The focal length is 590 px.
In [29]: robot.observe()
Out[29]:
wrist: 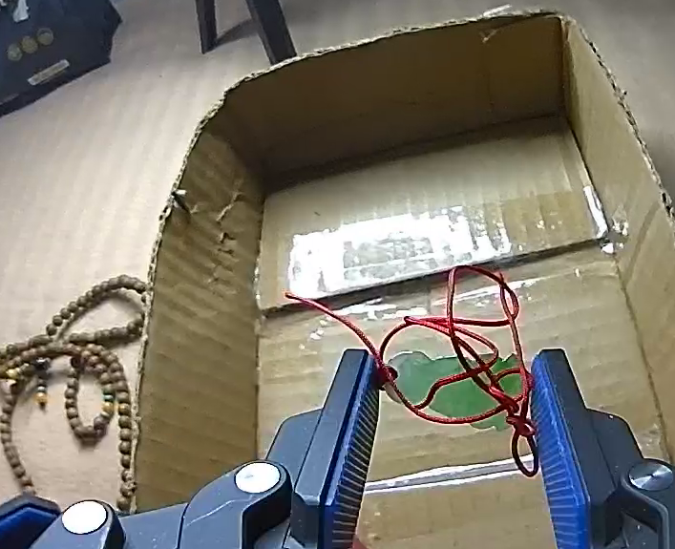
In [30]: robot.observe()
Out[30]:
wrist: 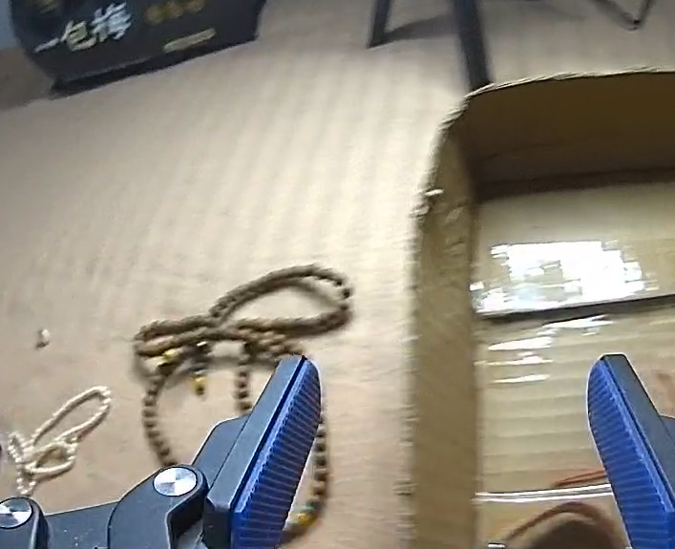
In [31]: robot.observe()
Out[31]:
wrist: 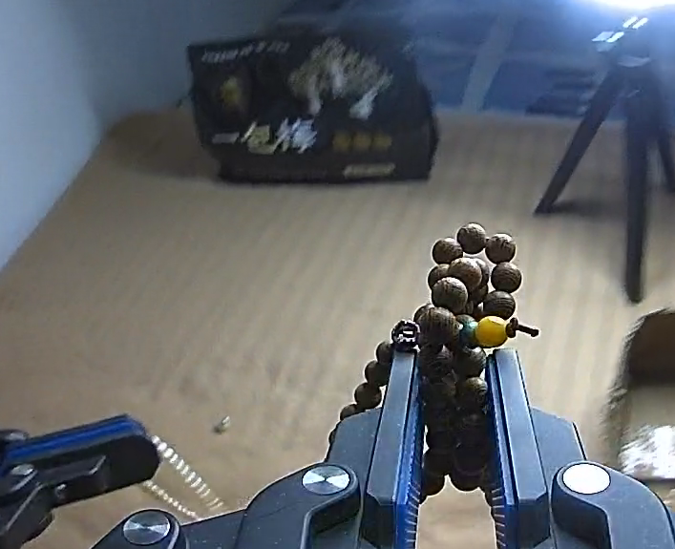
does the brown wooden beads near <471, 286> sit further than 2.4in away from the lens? Yes
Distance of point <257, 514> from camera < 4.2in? Yes
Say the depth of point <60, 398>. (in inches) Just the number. 18.6
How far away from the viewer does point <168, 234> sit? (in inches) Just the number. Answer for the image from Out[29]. 8.8
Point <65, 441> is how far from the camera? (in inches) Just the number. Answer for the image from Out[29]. 10.6
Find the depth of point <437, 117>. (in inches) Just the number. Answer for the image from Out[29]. 10.4
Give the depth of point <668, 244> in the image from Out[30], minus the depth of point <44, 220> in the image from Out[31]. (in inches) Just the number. -17.2
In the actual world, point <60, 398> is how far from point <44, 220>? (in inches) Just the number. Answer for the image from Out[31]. 11.5
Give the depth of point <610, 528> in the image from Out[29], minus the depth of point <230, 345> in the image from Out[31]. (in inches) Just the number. -15.7
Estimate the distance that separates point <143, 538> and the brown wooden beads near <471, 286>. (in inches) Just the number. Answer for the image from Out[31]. 2.9
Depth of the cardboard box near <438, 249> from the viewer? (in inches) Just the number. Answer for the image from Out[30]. 9.2
